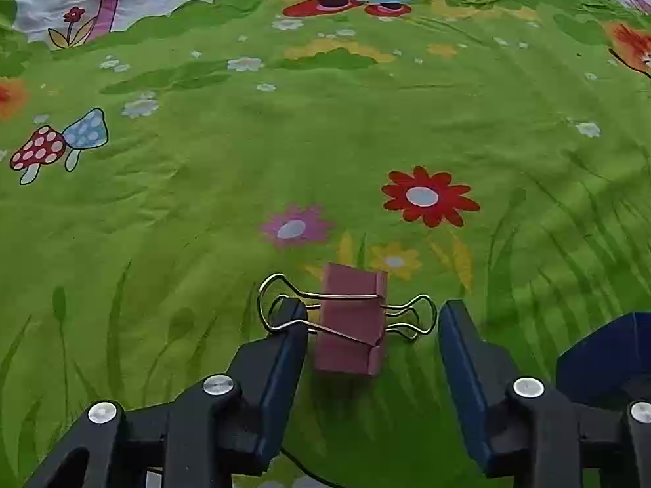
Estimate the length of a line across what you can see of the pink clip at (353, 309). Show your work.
True size ~ 3.2 cm
Endpoints: (345, 373), (359, 268)
Apparent size = sqrt((359 - 345)**2 + (373 - 268)**2) = 106 px
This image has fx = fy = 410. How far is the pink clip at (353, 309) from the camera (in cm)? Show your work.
Depth = focal length * true size / apparent size = 410 * 3.2 / 106 = 12.4 cm
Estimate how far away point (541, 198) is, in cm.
18.2
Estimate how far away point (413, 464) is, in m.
0.11
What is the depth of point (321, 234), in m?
0.15
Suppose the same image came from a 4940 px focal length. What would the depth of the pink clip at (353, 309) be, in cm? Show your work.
Depth = focal length * true size / apparent size = 4940 * 3.2 / 106 = 149.1 cm
